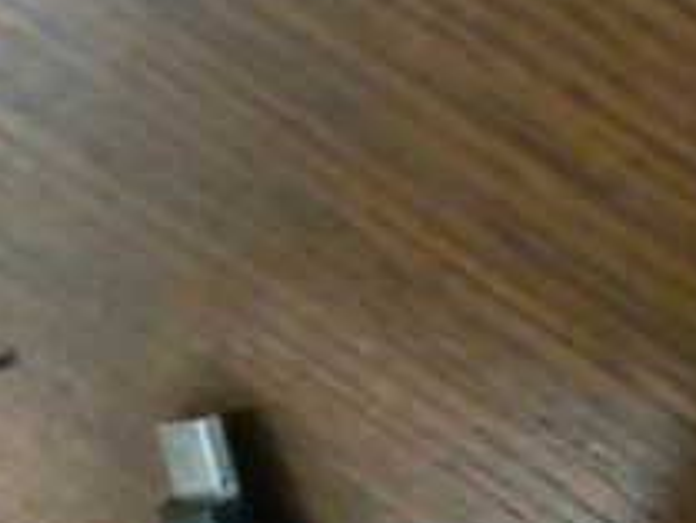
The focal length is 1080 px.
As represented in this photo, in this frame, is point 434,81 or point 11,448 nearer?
point 434,81

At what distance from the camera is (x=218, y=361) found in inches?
3.53

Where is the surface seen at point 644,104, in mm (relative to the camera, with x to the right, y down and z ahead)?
(20, -10, 73)

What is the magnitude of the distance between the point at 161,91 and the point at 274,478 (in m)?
0.033

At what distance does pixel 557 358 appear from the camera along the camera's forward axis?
8.0 cm

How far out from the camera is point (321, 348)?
0.086 metres

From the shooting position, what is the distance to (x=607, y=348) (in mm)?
79

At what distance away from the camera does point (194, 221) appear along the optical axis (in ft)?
0.283

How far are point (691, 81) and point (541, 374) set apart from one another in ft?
0.077

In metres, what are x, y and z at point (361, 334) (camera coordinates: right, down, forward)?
(0.001, 0.006, 0.085)

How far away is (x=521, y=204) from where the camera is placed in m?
0.077

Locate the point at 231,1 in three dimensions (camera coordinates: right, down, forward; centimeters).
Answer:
(-0.8, -1.8, 8.0)

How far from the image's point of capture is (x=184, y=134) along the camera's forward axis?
0.084 m

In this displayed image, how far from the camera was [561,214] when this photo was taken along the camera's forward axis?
7.7 centimetres

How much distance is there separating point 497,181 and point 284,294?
1.9cm

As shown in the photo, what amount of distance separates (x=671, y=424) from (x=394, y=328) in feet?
0.072

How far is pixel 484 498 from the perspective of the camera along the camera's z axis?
0.282 ft

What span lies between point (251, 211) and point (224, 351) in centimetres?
1.3

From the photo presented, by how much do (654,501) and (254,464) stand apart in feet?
0.109
